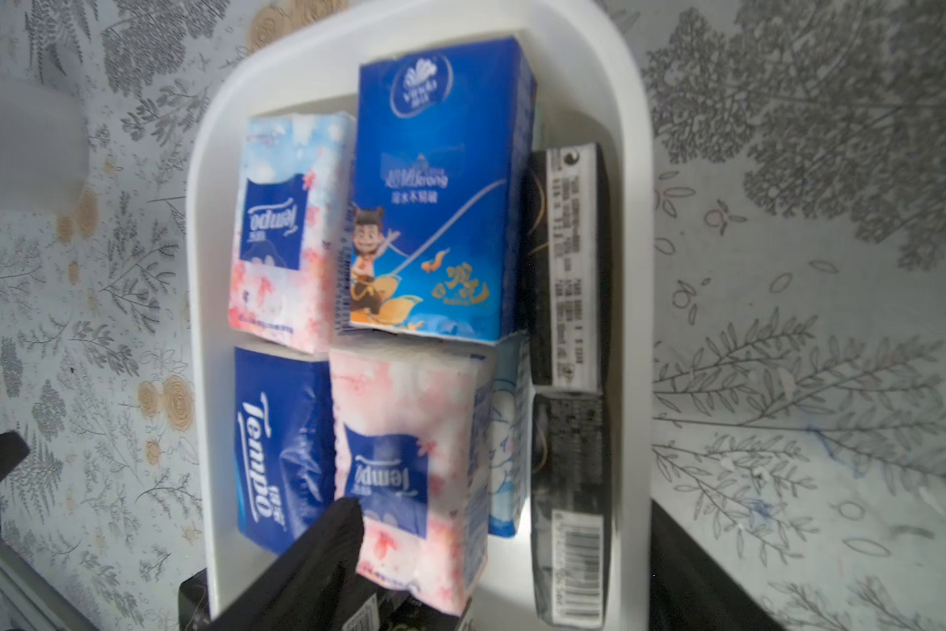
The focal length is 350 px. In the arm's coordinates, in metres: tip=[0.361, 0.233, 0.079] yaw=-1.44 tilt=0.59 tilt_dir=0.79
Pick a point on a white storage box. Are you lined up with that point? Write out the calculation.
White storage box: pixel (300, 75)
Where the gripper would land: (550, 440)
Error right in the picture ≈ -0.072 m
Error up in the picture ≈ 0.125 m
Picture right, in the arm's axes = (cos(yaw), sin(yaw)) = (cos(-1.44), sin(-1.44)) = (0.130, -0.991)
Picture up, in the arm's axes = (-sin(yaw), cos(yaw)) = (0.991, 0.130)
Move = error right × picture right + error up × picture up = -0.072 × (0.130, -0.991) + 0.125 × (0.991, 0.130) = (0.115, 0.088) m
New position = tip + move = (0.361, 0.233) + (0.115, 0.088) = (0.476, 0.321) m
Length of the move = √(0.115² + 0.088²) = 0.145 m
Lined up (within 0.02 m)? 0.145 ≥ 0.02, so no
